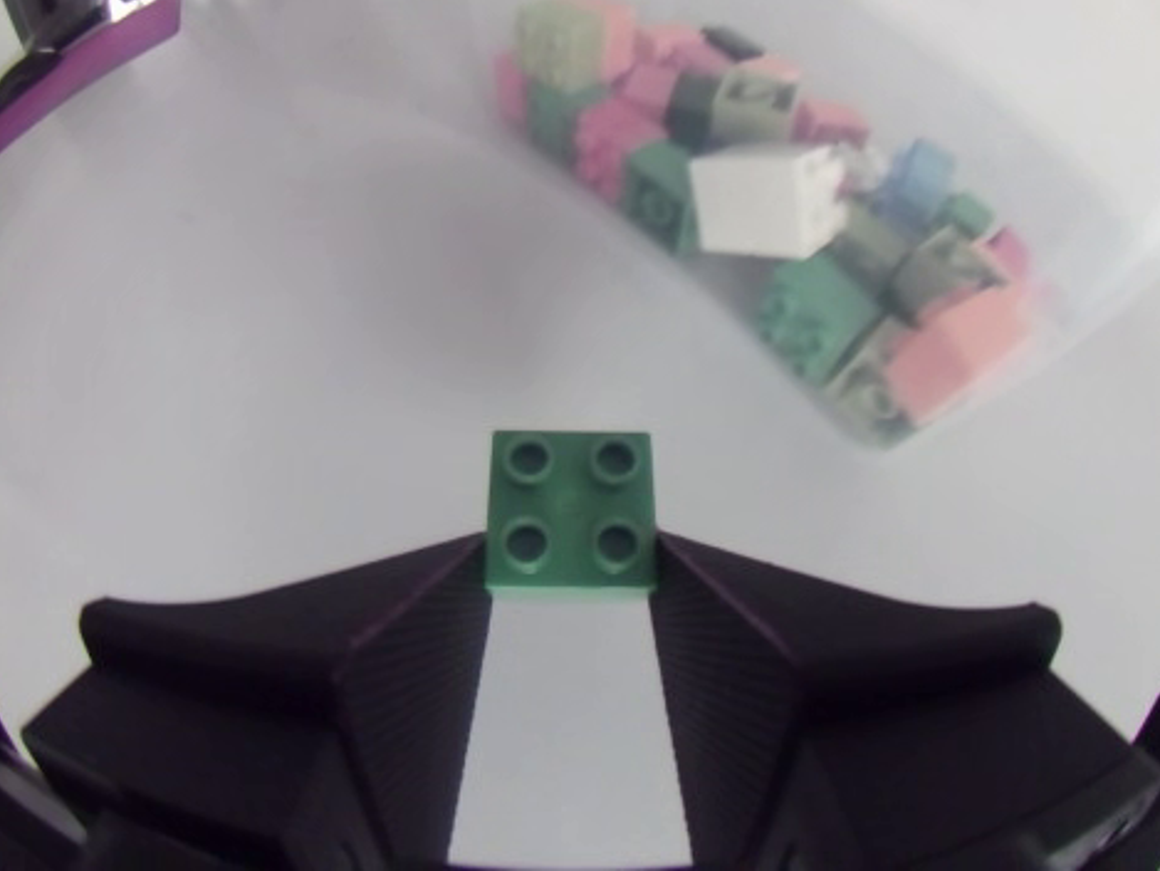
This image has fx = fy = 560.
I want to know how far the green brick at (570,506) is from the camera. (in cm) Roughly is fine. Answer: 10 centimeters
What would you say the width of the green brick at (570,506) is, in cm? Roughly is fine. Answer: 3 centimeters
